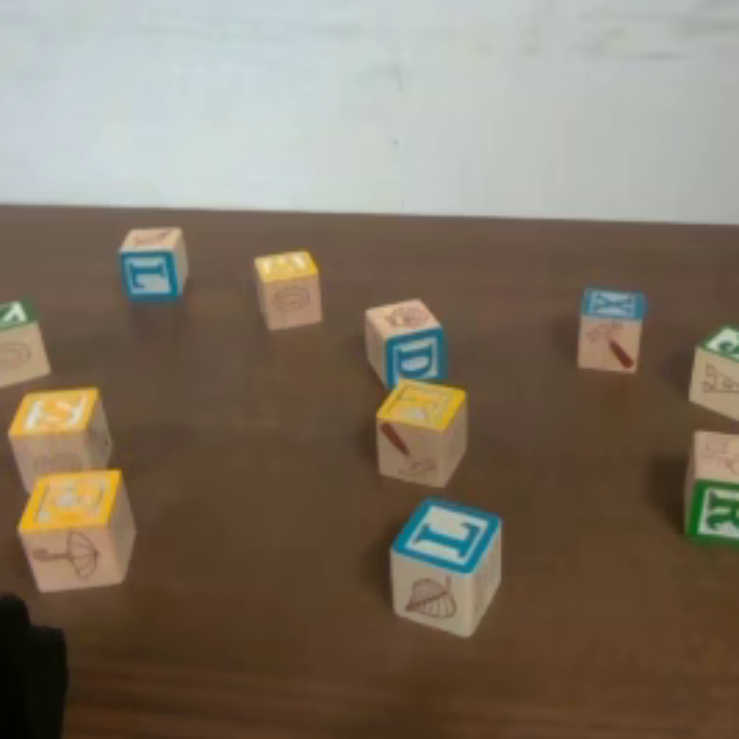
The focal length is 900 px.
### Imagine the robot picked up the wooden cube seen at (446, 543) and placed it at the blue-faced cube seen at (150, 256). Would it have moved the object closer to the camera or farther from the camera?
farther

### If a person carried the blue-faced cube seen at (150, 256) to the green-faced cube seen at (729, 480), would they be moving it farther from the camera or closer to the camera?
closer

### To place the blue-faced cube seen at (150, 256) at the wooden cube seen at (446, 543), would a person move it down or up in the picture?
down

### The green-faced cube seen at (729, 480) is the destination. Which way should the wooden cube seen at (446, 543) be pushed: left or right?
right

